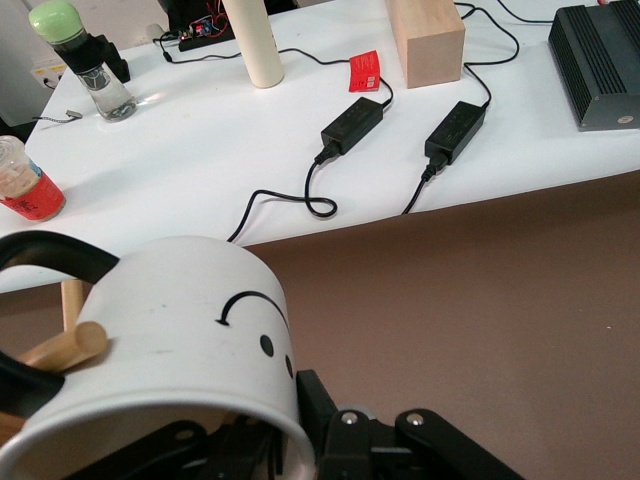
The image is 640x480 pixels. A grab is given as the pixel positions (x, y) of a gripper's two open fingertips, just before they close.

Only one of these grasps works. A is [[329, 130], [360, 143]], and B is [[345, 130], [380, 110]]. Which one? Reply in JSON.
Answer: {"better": "A", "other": "finger_hits_object"}

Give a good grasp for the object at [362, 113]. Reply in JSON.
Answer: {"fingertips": [[318, 136], [358, 149]]}

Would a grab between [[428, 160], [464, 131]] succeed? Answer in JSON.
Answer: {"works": false, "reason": "too_narrow"}

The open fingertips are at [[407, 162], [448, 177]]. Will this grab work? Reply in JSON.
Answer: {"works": false, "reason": "off_balance"}

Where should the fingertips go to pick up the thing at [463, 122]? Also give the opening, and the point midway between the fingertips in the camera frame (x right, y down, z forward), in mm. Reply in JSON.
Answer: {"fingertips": [[426, 130], [479, 148]], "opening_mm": 88, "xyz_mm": [196, -160, 587]}

